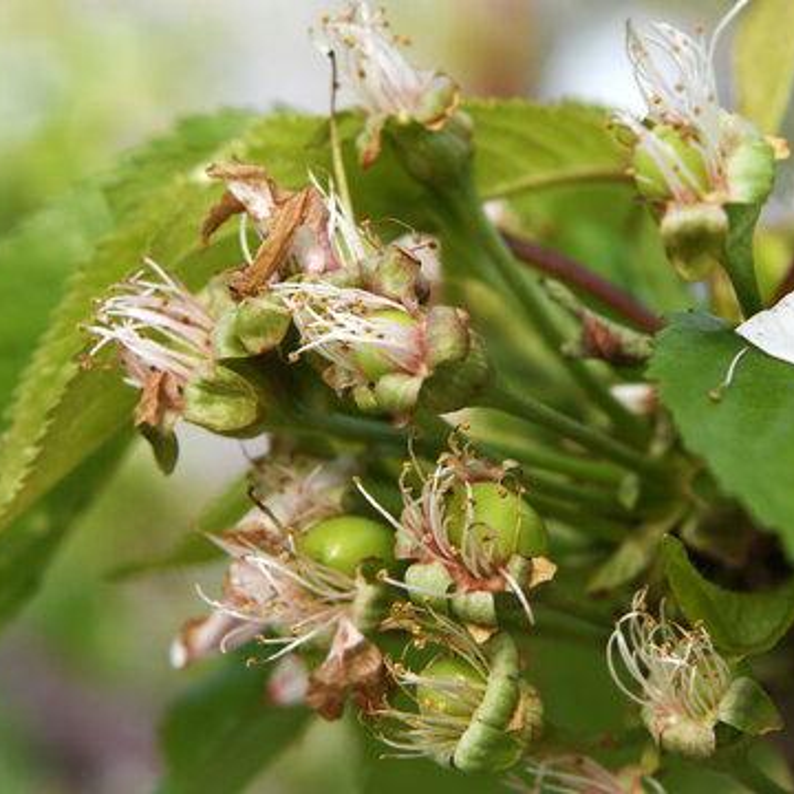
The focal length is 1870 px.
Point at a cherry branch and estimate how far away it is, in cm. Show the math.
Position in the image: (585, 281)
Edges: (501, 232), (662, 327)
Size in pixels = sqrt((662 - 501)**2 + (327 - 232)**2) = 187 px
Real size ~ 1.4 cm
Distance = focal length * real size / size in pixels = 1870 * 1.4 / 187 = 14.0 cm
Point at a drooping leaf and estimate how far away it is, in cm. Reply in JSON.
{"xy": [173, 241], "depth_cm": 12.4}
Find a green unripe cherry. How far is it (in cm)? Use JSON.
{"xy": [497, 521], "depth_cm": 11.5}
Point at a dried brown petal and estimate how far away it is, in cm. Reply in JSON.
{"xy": [279, 241], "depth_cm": 11.4}
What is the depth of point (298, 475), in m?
0.125
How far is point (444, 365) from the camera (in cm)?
11.4
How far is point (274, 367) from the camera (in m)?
0.117
